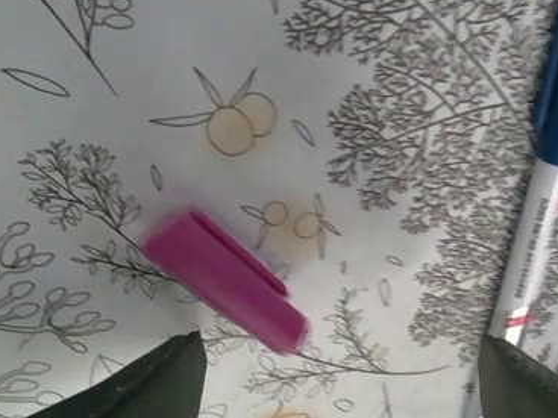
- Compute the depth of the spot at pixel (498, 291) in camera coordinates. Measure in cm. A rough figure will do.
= 19
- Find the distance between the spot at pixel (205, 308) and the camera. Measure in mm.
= 155
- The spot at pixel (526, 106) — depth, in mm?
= 159
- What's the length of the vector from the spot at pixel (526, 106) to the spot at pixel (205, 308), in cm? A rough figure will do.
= 9
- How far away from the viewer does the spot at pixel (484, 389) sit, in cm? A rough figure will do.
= 14
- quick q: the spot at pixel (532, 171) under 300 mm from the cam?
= yes
